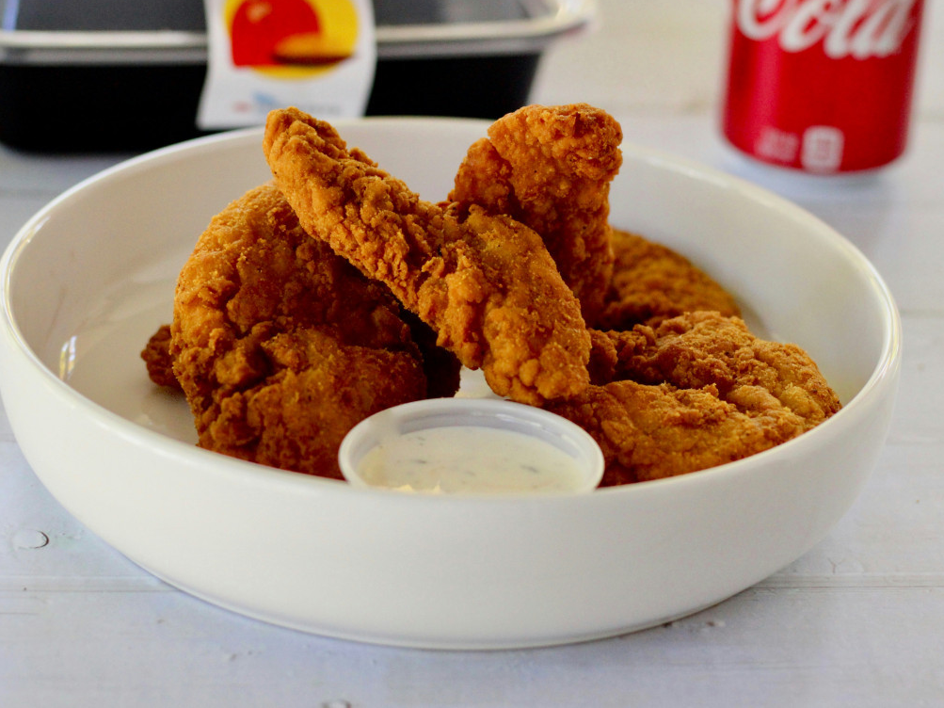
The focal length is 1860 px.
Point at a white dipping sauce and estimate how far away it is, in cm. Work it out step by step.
Pixel: (470, 462)
Edge pixels: (360, 459), (583, 472)
Size in the image = √((583 - 360)² + (472 - 459)²) = 223 px
Actual size ≈ 5.6 cm
Depth = focal length × actual size / size in the image = 1860 × 5.6 / 223 = 46.7 cm
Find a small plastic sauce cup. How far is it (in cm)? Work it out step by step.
Pixel: (471, 449)
Edge pixels: (341, 446), (600, 454)
Size in the image = √((600 - 341)² + (454 - 446)²) = 259 px
Actual size ≈ 6.6 cm
Depth = focal length × actual size / size in the image = 1860 × 6.6 / 259 = 47.4 cm
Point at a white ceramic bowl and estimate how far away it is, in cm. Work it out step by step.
Pixel: (420, 539)
Edge pixels: (1, 386), (875, 451)
Size in the image = √((875 - 1)² + (451 - 386)²) = 876 px
Actual size ≈ 21.4 cm
Depth = focal length × actual size / size in the image = 1860 × 21.4 / 876 = 45.4 cm
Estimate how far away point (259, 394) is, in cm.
48.7
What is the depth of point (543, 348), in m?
0.49
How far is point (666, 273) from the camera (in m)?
0.61
